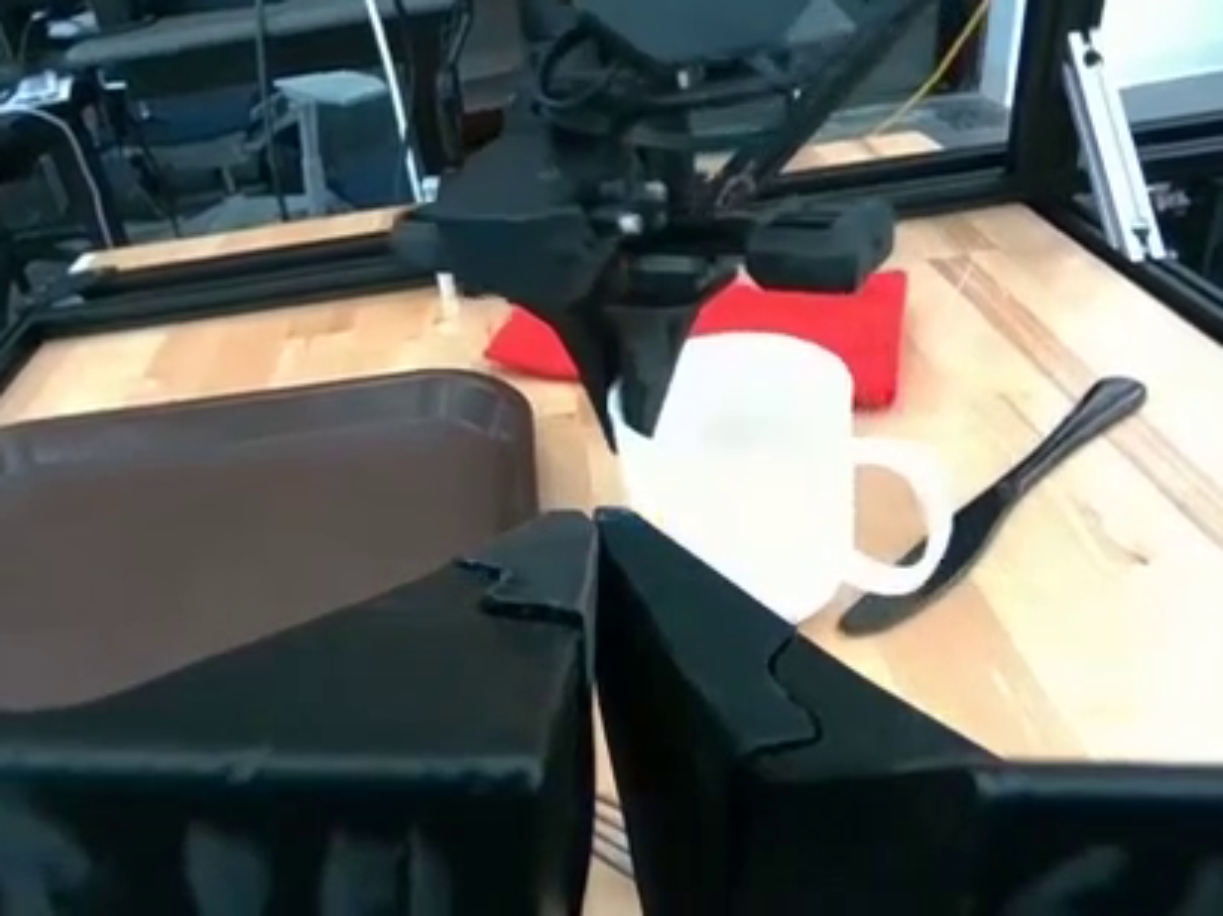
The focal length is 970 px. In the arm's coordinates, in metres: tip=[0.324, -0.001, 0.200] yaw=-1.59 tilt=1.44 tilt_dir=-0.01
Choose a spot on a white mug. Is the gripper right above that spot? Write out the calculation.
White mug: at (739, 480)
Going straight down, the gripper lands: below the picture
Error right in the picture ≈ 0.068 m
Error up in the picture ≈ 0.199 m
Picture right, in the arm's axes = (cos(yaw), sin(yaw)) = (cos(-1.59), sin(-1.59)) = (-0.019, -1.000)
Picture up, in the arm's axes = (-sin(yaw), cos(yaw)) = (1.000, -0.019)
Move = error right × picture right + error up × picture up = 0.068 × (-0.019, -1.000) + 0.199 × (1.000, -0.019) = (0.198, -0.072) m
New position = tip + move = (0.324, -0.001) + (0.198, -0.072) = (0.522, -0.073) m
Distance to move = √(0.198² + (-0.072)²) = 0.211 m
Lined up (within 0.02 m)? 0.211 ≥ 0.02, so no
